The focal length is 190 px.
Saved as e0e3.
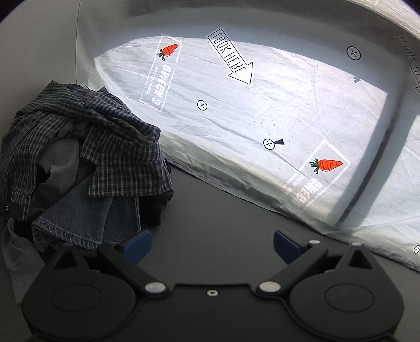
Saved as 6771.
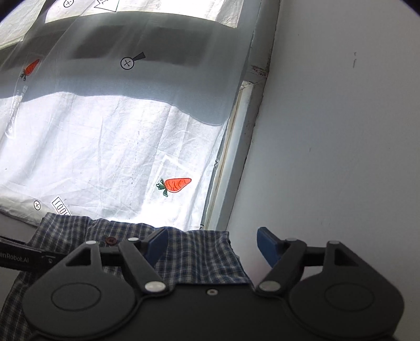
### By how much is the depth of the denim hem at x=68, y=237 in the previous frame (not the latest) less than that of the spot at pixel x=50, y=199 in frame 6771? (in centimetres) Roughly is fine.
16 cm

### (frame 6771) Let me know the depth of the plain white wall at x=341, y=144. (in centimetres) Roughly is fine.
17 cm

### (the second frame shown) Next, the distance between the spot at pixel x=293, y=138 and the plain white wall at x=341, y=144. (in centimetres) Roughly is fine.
10 cm

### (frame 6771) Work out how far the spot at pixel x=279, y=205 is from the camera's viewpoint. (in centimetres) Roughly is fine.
28 cm

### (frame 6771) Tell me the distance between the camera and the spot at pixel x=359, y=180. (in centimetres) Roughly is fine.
14 cm

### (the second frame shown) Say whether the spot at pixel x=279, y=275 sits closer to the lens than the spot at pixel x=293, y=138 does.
yes

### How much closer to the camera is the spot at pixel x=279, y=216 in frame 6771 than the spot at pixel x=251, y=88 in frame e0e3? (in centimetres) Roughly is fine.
11 cm

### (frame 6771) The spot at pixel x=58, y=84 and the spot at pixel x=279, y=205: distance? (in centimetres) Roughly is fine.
50 cm

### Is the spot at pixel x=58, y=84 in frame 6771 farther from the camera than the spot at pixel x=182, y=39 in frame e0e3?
no

